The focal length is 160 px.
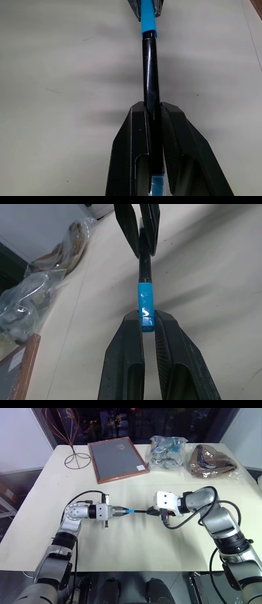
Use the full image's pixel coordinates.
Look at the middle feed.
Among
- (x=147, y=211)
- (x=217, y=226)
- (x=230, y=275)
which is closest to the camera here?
(x=147, y=211)

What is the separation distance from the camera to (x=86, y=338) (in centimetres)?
23.9

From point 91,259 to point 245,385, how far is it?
42.6 cm

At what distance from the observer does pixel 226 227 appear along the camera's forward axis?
20.3cm

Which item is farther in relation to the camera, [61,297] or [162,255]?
[61,297]

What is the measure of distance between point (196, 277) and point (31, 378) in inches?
11.71

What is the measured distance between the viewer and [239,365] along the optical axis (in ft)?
0.36

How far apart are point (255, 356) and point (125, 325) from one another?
9.6 centimetres

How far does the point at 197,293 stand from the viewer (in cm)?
16.8

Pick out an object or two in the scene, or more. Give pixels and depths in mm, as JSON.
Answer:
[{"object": "light-blue cap", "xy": [145, 304], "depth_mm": 97}]

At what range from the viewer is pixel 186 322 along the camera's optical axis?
0.512 ft

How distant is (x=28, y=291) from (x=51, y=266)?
0.13 metres

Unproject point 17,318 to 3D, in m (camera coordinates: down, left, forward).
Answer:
(0.034, 0.252, 0.350)

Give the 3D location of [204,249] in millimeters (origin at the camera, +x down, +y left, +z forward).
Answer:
(-68, -92, 202)

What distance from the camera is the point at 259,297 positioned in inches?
5.11

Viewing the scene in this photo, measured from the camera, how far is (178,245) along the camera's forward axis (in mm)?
241

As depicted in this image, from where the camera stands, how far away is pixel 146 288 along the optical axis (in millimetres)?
102

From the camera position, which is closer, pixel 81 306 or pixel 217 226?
pixel 217 226
